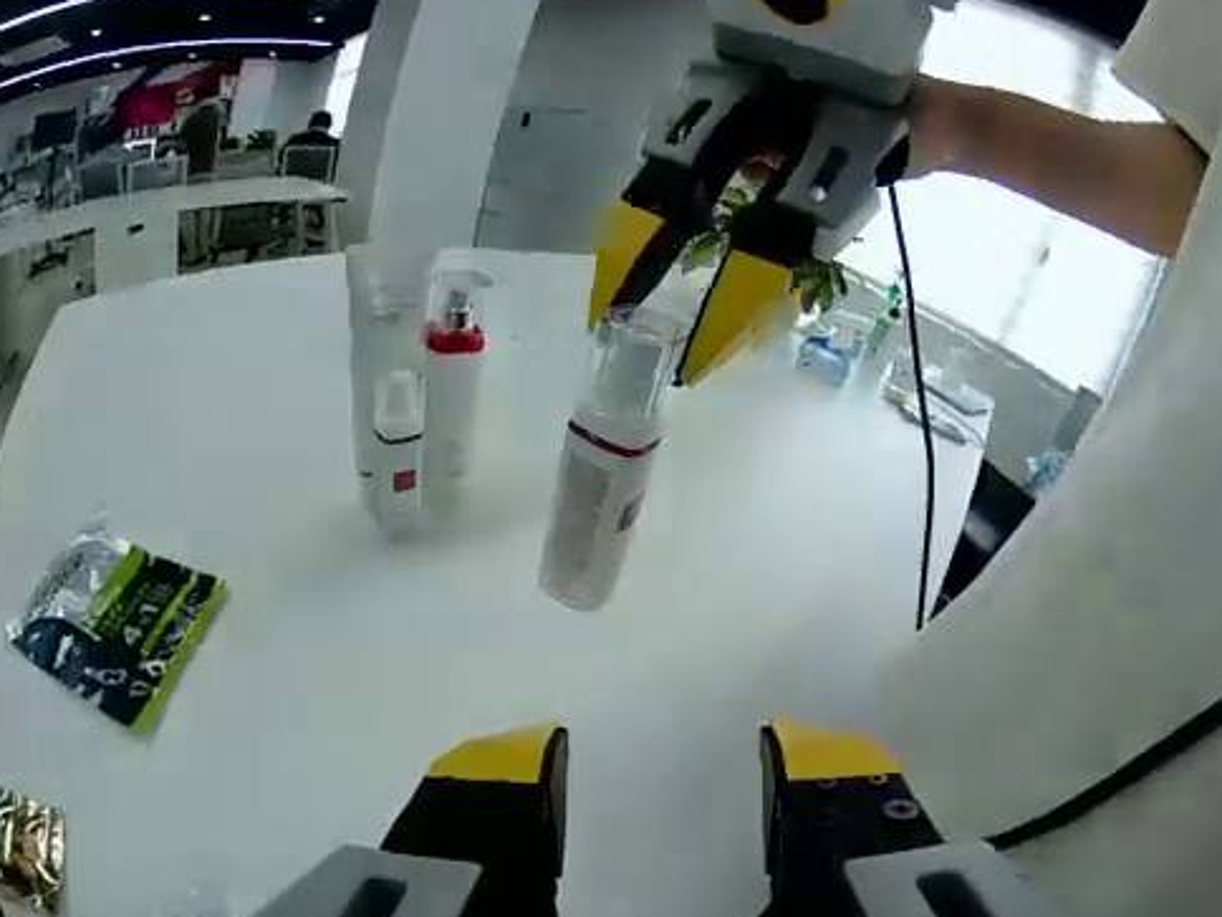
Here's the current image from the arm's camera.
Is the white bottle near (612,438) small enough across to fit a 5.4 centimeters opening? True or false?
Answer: true
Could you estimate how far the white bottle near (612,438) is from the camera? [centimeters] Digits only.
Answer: 17
